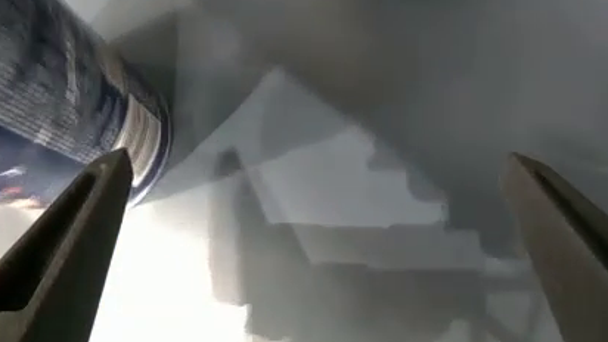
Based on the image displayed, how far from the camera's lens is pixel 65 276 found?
83 mm

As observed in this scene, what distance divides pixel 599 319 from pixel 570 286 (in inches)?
0.39

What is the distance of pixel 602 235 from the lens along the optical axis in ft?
0.301

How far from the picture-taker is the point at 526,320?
0.612ft

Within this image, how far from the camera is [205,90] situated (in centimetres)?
21.1

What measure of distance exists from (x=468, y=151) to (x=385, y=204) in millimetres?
42

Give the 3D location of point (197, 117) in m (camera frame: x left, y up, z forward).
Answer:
(0.047, 0.023, 0.208)

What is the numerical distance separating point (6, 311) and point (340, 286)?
0.135 metres

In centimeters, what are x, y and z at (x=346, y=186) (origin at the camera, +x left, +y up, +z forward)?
(-1.7, -0.6, 20.0)

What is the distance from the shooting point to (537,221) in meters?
0.108

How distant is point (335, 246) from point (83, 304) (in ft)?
0.387

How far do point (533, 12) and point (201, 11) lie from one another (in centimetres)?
15.0

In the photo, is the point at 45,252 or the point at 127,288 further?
the point at 127,288

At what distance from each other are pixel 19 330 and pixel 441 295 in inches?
6.12

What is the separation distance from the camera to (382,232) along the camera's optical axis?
196mm

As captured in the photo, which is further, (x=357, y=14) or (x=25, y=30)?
(x=357, y=14)

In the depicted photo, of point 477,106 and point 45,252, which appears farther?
point 477,106

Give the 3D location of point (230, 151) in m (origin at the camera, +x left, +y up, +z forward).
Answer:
(0.031, 0.008, 0.205)

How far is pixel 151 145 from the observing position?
6.88 inches

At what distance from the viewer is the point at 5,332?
69mm

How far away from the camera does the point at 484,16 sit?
223mm
